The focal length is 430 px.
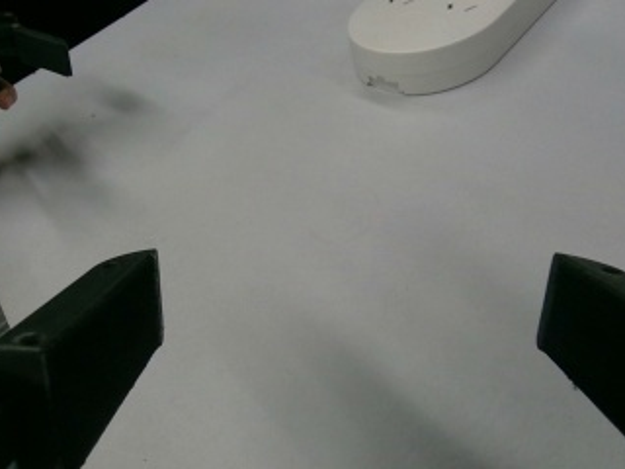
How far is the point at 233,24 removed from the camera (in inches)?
16.05

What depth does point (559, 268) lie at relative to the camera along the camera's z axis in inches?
3.46

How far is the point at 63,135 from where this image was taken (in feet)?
1.226

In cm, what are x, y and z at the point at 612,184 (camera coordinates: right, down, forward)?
(13.1, -2.2, 18.6)

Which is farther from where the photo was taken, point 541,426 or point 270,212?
point 270,212

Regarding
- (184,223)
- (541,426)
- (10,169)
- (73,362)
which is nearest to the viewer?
(73,362)

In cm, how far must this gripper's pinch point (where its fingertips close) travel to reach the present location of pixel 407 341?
7.7

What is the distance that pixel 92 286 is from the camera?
0.075 m

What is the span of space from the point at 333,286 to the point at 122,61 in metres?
0.373

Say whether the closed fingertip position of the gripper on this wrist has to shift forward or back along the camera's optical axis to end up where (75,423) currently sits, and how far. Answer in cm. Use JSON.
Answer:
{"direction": "back", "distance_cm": 4.9}

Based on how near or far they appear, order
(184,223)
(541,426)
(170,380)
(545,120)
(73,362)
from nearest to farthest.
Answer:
(73,362) < (541,426) < (170,380) < (545,120) < (184,223)

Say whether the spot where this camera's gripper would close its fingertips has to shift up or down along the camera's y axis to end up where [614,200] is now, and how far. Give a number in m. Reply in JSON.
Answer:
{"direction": "up", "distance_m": 0.021}

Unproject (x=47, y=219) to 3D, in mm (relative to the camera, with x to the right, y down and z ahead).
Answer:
(-191, -11, 301)

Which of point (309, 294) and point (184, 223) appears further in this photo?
point (184, 223)

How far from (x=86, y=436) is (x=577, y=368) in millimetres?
91

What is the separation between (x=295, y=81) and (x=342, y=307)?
193 millimetres

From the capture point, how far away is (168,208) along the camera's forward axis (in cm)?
26.9

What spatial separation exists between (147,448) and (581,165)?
230mm

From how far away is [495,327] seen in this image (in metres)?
0.165

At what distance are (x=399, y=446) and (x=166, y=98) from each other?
0.321m

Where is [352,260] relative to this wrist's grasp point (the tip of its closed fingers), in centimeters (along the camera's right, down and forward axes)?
(1.2, 0.6, 9.1)

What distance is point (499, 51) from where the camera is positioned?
252 millimetres

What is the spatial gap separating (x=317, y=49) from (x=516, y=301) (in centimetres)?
24.9

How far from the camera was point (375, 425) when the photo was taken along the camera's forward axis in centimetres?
15.7

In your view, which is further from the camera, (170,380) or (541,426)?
(170,380)

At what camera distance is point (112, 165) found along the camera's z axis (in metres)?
0.320

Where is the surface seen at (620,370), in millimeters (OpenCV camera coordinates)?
(54, 24, 75)
